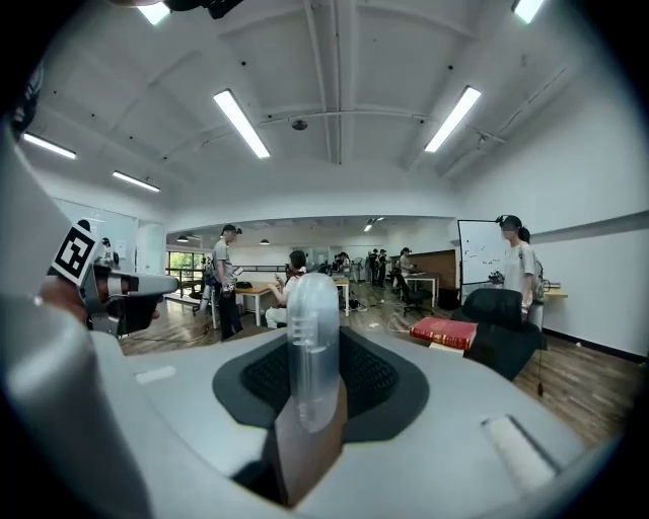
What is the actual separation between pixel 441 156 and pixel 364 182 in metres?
1.802

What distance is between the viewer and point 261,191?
322.3cm

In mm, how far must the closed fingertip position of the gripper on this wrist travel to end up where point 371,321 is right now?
3029

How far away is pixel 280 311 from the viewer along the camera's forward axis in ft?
5.890

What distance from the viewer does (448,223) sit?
3069 millimetres

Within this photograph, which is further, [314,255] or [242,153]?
[314,255]

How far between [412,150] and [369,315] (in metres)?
3.584

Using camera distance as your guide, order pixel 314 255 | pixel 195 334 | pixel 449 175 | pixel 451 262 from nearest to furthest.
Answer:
pixel 195 334 < pixel 449 175 < pixel 451 262 < pixel 314 255

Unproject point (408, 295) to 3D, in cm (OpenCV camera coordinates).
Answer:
(164.0, 80.6, 276.9)

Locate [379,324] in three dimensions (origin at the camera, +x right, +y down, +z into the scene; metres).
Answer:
(0.982, 1.265, 2.539)

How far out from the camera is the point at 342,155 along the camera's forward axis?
2833 millimetres

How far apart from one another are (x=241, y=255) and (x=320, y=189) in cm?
451.0

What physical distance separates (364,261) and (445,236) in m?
2.843

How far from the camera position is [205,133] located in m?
1.963

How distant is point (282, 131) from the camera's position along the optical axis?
2.262 meters

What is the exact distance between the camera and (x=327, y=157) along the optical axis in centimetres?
311.7

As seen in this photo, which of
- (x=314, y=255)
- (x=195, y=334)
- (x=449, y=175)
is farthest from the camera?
(x=314, y=255)

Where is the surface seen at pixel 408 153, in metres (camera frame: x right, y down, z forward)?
(1.767, -2.164, 2.687)

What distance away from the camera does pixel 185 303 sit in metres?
3.354

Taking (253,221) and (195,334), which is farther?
(253,221)

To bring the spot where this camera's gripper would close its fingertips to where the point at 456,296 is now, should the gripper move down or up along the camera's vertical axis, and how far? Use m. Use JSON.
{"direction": "down", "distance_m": 0.863}

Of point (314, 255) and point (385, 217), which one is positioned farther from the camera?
point (314, 255)

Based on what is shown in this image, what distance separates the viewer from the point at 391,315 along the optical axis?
2.926 m

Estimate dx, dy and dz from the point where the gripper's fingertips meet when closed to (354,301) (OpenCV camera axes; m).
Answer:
(0.726, 1.101, 3.550)

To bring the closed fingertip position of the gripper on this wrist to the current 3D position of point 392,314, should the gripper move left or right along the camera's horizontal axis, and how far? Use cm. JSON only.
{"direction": "right", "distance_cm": 144.6}

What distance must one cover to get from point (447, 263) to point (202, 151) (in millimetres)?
6526

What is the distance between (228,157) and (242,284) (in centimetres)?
290.3
